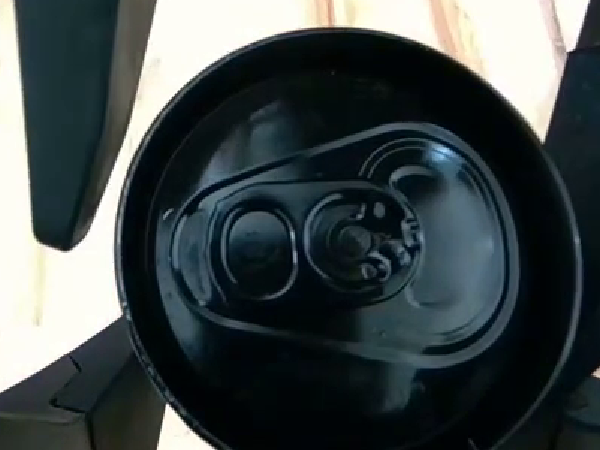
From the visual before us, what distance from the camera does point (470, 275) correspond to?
64mm

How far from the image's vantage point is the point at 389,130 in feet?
0.214

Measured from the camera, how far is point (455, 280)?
6.3 cm

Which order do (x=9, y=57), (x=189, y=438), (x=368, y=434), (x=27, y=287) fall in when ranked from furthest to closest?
(x=9, y=57)
(x=27, y=287)
(x=189, y=438)
(x=368, y=434)

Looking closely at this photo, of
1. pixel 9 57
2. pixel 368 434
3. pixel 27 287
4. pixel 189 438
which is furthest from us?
pixel 9 57

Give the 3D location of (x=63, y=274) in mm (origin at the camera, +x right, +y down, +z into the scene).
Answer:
(-139, 29, 272)

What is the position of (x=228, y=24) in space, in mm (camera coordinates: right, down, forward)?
(-52, -142, 340)

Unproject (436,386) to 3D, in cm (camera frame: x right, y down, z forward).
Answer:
(1.7, 2.0, 6.2)

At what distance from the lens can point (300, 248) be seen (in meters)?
0.061

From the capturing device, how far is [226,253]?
61mm

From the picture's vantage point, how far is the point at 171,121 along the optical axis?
61 millimetres

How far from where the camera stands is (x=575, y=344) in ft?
0.211

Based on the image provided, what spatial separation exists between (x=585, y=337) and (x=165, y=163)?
0.190 ft

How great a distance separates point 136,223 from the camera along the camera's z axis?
2.42 inches

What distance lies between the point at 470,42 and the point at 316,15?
0.352 ft

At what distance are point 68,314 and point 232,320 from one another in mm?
242

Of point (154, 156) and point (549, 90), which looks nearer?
point (154, 156)

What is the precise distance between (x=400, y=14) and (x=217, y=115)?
0.327 metres

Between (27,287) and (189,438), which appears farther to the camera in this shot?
(27,287)

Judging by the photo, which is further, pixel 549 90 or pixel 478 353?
pixel 549 90

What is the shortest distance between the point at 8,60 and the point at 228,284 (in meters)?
0.348

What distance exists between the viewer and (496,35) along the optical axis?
0.348m
